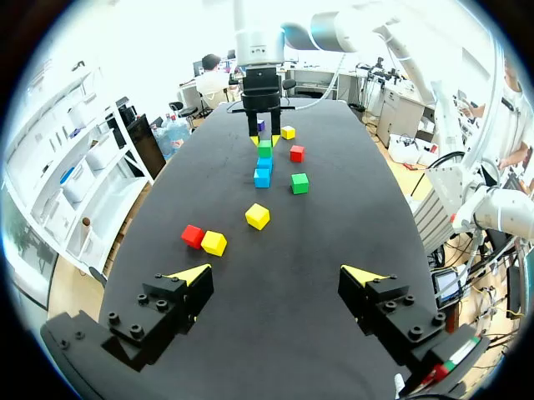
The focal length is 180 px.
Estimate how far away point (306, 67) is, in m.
2.02
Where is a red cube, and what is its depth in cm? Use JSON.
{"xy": [192, 235], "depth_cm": 28.3}
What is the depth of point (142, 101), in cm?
156.2
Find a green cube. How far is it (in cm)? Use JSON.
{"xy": [299, 179], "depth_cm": 35.9}
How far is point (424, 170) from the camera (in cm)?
157.9
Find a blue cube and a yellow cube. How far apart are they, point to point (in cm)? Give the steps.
Blue cube: at (262, 177), depth ≈ 37.0 cm
Yellow cube: at (259, 217), depth ≈ 30.4 cm
Gap in the image plane ≈ 8.0 cm
Depth gap = 37.0 - 30.4 = 6.6 cm
Straight-line distance = sqrt(gap in the image plane^2 + depth gap^2) = sqrt(8.0^2 + 6.6^2) = 10.4 cm
